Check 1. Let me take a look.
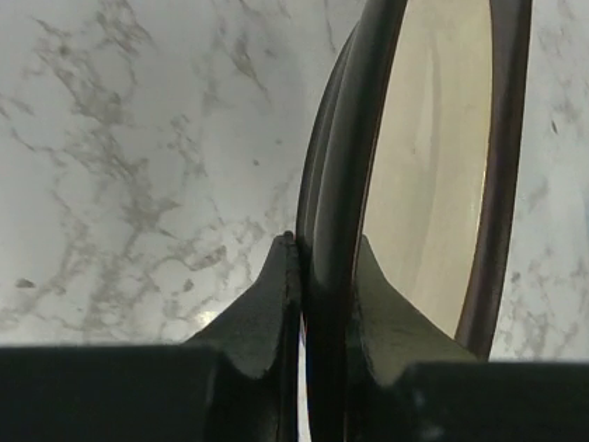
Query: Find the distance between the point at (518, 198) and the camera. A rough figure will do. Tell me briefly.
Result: Estimated at 486 millimeters.
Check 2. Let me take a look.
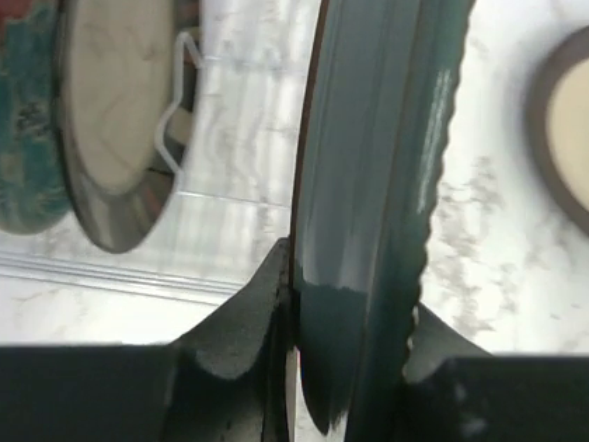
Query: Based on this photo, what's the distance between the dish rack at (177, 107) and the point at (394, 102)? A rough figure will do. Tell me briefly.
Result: Roughly 355 millimeters.
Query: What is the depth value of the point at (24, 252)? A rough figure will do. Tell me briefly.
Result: Roughly 412 millimeters from the viewpoint.
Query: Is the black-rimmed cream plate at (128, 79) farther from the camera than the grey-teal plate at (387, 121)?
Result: yes
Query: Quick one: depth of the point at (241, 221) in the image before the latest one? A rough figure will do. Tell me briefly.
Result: Depth: 373 millimeters.
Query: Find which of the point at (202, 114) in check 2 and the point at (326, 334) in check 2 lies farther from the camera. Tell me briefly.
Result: Probably the point at (202, 114) in check 2.
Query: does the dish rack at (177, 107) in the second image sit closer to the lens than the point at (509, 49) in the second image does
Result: yes
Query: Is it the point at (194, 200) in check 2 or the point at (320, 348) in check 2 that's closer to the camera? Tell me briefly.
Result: The point at (320, 348) in check 2 is nearer the lens.
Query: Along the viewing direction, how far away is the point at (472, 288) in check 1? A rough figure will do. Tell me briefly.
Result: Its depth is about 247 millimeters.
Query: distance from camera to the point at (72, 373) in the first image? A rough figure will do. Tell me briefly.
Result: I'd say 36 millimeters.
